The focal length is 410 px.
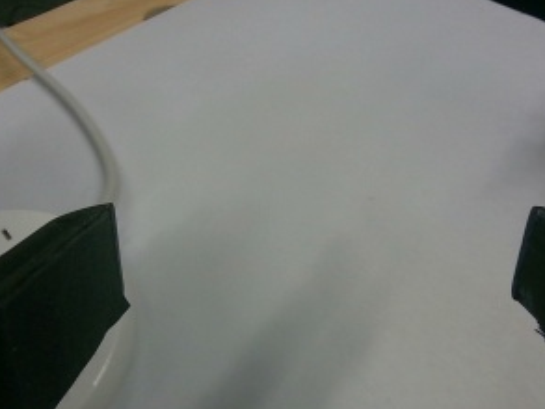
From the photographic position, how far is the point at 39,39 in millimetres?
344

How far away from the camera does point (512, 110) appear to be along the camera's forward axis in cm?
32.3

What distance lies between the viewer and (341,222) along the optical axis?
0.807 ft

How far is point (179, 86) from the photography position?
0.994 ft

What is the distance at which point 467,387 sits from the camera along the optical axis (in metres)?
0.196

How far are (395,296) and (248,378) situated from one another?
0.090 meters

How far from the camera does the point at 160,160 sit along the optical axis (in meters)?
0.261

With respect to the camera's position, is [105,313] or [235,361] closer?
[105,313]

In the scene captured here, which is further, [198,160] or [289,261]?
[198,160]

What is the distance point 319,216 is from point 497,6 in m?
0.344

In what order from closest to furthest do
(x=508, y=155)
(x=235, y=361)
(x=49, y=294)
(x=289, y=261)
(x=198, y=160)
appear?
(x=49, y=294) < (x=235, y=361) < (x=289, y=261) < (x=198, y=160) < (x=508, y=155)

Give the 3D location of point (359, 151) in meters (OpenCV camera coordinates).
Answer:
(0.061, -0.037, 0.282)

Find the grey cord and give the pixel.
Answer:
[93, 140]

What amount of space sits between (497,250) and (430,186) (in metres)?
0.057

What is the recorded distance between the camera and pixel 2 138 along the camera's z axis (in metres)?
0.259

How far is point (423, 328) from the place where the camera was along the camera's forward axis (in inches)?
8.34

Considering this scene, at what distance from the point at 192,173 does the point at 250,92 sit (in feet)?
0.294

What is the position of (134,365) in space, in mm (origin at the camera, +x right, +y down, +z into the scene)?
(-64, 75, 189)
